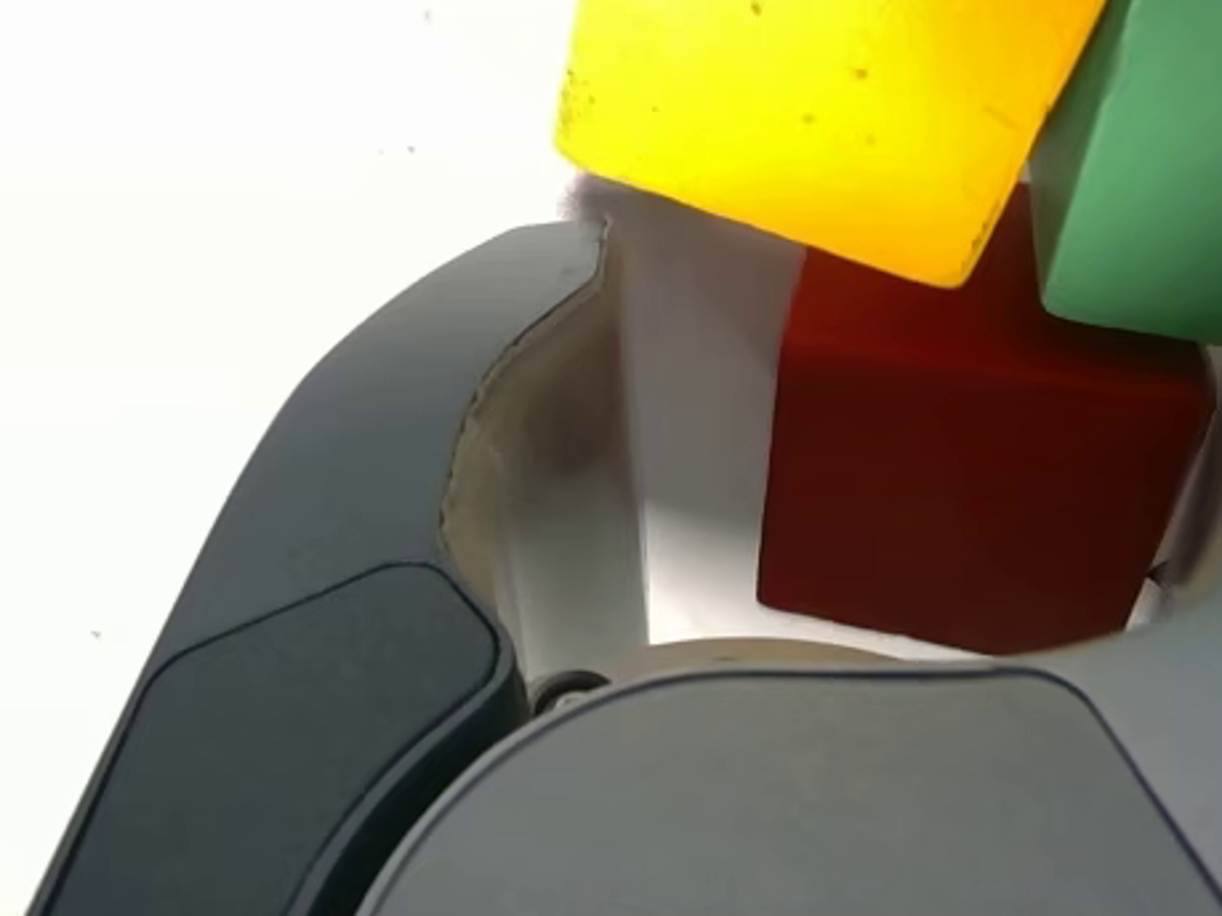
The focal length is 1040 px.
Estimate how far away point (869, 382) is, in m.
0.100
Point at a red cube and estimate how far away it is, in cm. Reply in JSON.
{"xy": [983, 456], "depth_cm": 10.1}
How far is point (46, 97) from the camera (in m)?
0.163
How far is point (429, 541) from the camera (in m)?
0.076
